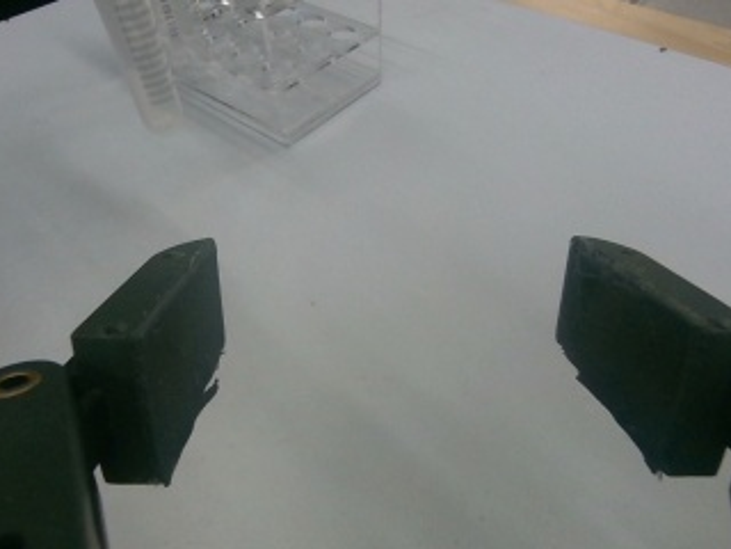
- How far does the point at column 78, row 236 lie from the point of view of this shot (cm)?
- About 23 centimetres.
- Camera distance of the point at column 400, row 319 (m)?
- About 0.20 metres.
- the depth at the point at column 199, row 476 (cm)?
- About 16 centimetres.
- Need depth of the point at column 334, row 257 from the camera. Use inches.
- About 9 inches.
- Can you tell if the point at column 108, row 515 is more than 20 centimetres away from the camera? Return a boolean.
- False
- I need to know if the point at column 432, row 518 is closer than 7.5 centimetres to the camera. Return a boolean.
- False
